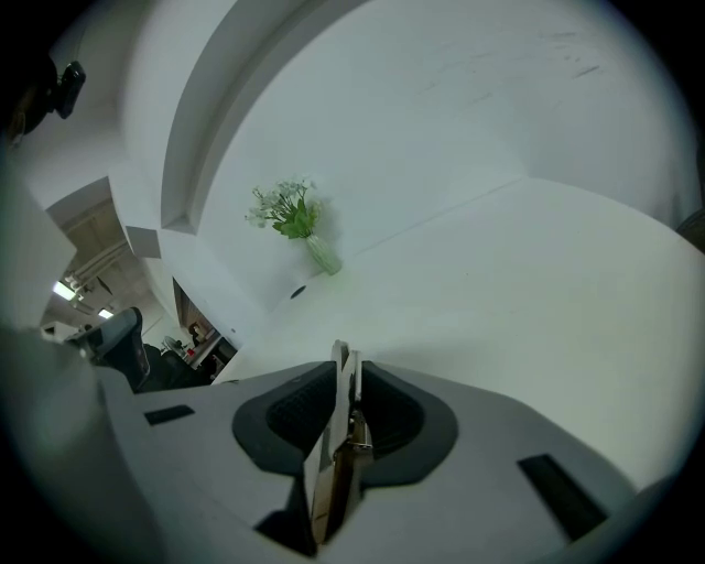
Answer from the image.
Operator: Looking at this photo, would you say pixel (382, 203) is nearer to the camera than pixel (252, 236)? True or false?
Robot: true
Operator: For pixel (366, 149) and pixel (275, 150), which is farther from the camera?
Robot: pixel (275, 150)
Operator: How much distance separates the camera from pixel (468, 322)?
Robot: 16.2 cm
